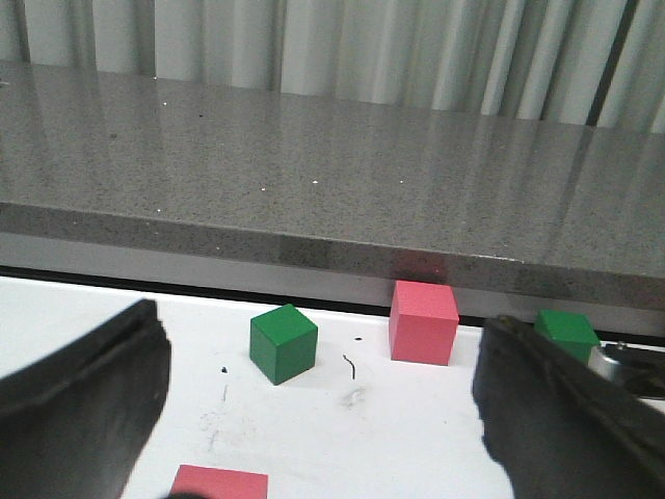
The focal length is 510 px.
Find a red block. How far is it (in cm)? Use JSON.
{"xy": [219, 482], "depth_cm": 32.6}
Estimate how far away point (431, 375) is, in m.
0.516
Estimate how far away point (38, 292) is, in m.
0.577
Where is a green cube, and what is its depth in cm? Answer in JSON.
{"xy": [283, 342], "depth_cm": 46.7}
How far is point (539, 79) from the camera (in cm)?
110.1
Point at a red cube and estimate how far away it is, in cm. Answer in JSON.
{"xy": [424, 320], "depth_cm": 50.4}
